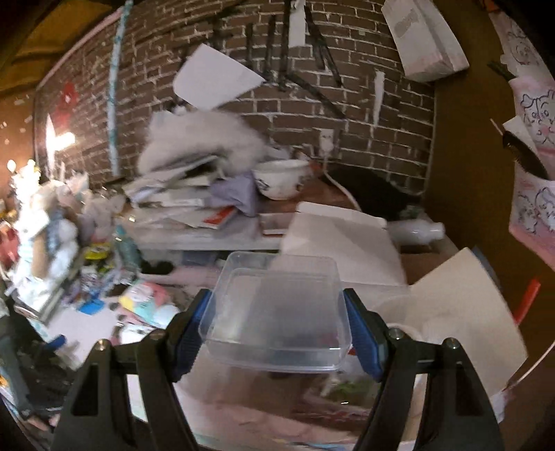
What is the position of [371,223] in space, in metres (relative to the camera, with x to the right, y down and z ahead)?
(0.145, -0.018, 0.306)

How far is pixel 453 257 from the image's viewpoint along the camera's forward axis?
14.6 cm

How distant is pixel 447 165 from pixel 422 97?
10.21 inches

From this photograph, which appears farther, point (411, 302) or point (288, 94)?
point (288, 94)

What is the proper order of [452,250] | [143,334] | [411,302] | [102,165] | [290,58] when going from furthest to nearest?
[102,165] > [290,58] > [452,250] > [143,334] > [411,302]

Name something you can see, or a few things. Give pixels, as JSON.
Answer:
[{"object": "clear container", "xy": [278, 312]}]

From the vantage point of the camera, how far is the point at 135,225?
0.423 meters

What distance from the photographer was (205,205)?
40.6 cm

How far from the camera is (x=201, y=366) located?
246mm

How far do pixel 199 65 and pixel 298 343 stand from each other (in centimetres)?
78.2

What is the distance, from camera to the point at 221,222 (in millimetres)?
402

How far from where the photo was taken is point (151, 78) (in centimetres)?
52.8

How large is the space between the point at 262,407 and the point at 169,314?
0.182m

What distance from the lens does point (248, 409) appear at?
195mm

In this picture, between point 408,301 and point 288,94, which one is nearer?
point 408,301

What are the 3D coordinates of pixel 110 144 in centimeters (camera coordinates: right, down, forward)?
(-65.7, -35.6, 58.7)

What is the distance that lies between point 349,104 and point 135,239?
26.97 inches

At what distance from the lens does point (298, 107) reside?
0.555 metres
